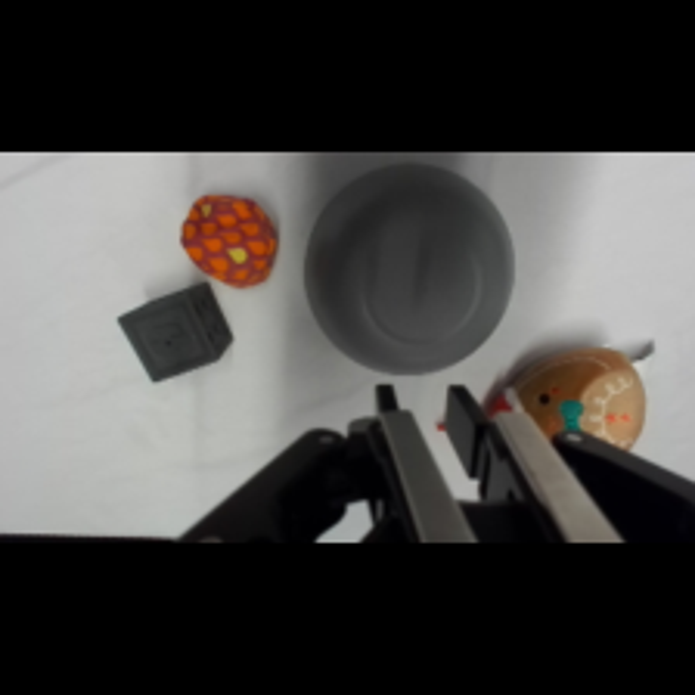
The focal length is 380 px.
[INFO] orange patterned ball position in the image: (231, 240)
[INFO] grey bowl position in the image: (408, 268)
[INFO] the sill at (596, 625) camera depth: No sill in this image
[INFO] the dark cube at (175, 330) est. width: 7 cm
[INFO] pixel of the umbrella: No umbrella in view
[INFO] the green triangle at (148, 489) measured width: Not in view
